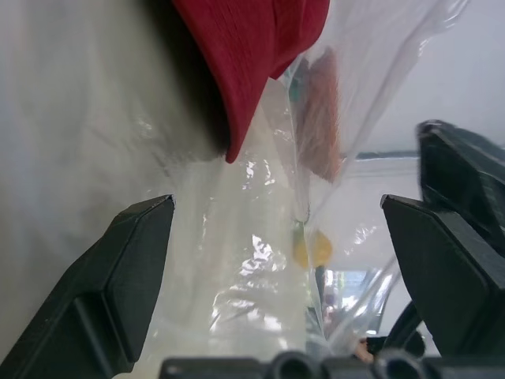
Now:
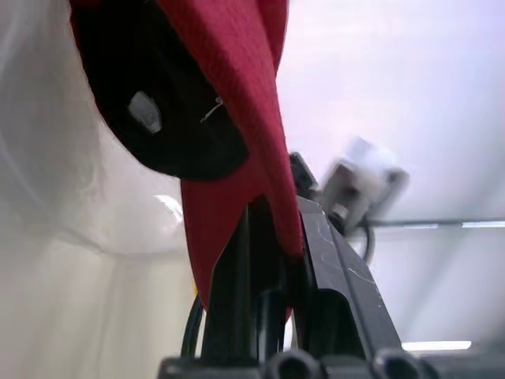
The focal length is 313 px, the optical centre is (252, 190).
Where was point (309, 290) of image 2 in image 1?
on the gripper
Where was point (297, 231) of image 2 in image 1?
on the gripper
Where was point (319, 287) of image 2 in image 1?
on the gripper
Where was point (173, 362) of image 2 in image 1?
on the gripper
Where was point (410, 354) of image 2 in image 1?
on the gripper
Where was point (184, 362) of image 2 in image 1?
on the gripper
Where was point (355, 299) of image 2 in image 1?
on the gripper
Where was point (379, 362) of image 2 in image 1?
on the gripper
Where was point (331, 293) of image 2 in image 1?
on the gripper
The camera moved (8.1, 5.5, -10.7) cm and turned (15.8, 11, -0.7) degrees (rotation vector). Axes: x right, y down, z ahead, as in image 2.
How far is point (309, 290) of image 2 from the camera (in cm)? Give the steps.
In image 1: it moves with the camera, so can't triangulate
Depth by eye ≈ 6.0 cm
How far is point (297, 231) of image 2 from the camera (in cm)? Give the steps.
In image 1: it moves with the camera, so can't triangulate
Depth by eye ≈ 6.5 cm
